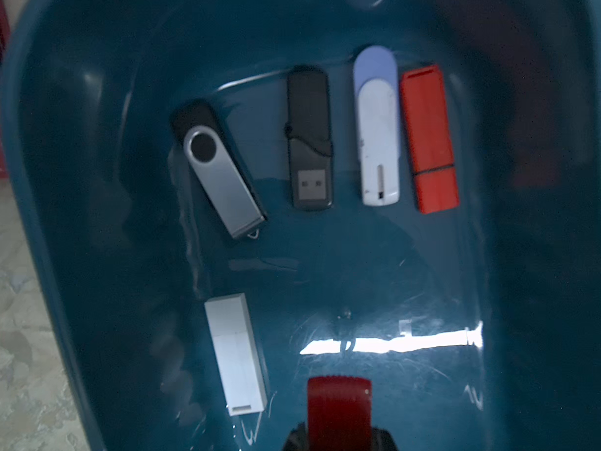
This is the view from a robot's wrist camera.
Please tell me the depth of the teal storage box as seen from the camera. I need it in centimetres. Digits only.
Answer: 11
Edge to edge, how wide is the white drive located at (237, 353), in centimetres? Digits only.
Answer: 2
Estimate depth: the red flash drive located at (339, 407). I need it in centimetres. Digits only.
Answer: 8
What's the straight distance from the red flash drive located at (339, 407) over to the teal storage box located at (554, 280), in centimetres? Digits only.
Answer: 8
Let me know the length of the white drive located at (237, 353). I need it in centimetres. Digits only.
Answer: 6
